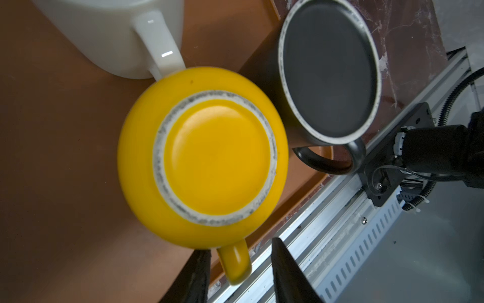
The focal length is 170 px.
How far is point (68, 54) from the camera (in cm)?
12.9
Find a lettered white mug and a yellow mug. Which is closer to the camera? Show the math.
Lettered white mug: at (126, 34), depth ≈ 9.2 cm
Yellow mug: at (202, 147), depth ≈ 6.8 cm
Compare the depths: 6.8 < 9.2
Closer: yellow mug
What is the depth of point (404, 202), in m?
0.287
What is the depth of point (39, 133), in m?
0.123
